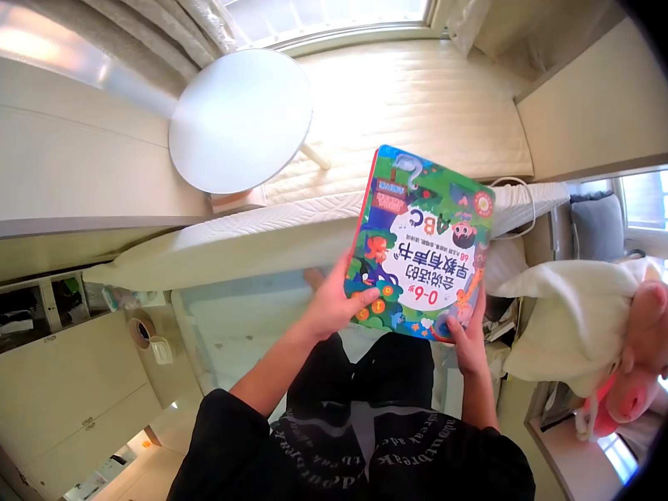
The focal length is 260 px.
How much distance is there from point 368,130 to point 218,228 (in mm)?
554

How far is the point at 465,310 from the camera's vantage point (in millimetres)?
403

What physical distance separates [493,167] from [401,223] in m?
0.619

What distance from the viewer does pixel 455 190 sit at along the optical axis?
0.409 metres

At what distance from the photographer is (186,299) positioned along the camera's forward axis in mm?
1291

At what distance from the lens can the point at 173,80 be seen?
51.4cm

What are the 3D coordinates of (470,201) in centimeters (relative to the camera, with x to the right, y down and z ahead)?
(24.7, -8.6, 41.1)

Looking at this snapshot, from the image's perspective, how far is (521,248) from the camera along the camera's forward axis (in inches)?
36.58

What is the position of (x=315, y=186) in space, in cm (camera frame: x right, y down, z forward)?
(-5.8, -20.6, 81.1)

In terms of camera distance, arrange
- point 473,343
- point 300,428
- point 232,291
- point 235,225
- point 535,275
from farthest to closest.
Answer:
point 232,291
point 535,275
point 235,225
point 473,343
point 300,428

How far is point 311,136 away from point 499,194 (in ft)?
1.999

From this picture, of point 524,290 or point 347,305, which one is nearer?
point 347,305

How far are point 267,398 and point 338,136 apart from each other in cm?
75.2

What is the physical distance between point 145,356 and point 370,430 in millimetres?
2247

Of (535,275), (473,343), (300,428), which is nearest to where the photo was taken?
(300,428)

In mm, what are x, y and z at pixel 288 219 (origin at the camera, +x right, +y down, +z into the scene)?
(-100, -67, 557)

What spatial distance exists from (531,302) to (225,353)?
5.522 feet

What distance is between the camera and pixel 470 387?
359 millimetres

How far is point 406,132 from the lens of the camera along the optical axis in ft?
2.484

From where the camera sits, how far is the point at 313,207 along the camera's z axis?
552mm

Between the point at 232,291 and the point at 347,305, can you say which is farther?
the point at 232,291

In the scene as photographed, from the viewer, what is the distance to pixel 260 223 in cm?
56.1
